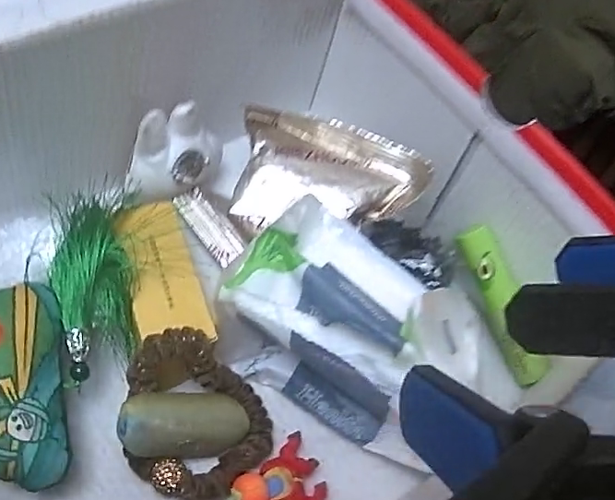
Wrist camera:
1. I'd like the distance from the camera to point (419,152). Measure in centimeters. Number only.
33.9
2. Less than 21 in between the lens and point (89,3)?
Yes.
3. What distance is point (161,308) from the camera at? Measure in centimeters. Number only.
27.1
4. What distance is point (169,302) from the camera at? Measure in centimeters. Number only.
27.3
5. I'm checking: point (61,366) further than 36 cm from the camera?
No.
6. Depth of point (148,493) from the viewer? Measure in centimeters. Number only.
25.8
